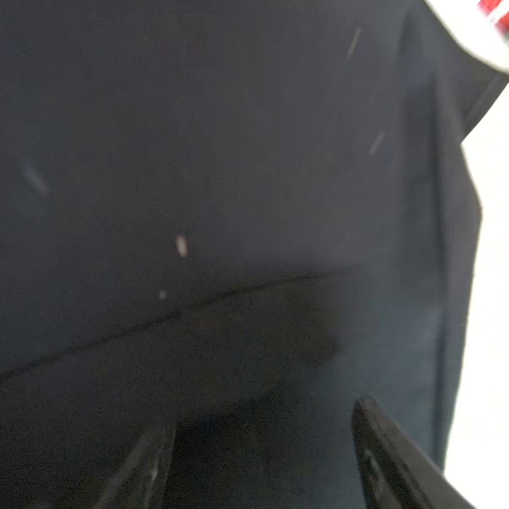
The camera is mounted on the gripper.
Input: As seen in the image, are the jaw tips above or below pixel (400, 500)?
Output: above
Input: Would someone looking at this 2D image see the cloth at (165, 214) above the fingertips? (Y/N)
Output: Y
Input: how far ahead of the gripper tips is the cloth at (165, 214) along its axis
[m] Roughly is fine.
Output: 0.06 metres
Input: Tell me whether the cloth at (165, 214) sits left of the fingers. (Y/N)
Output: Y
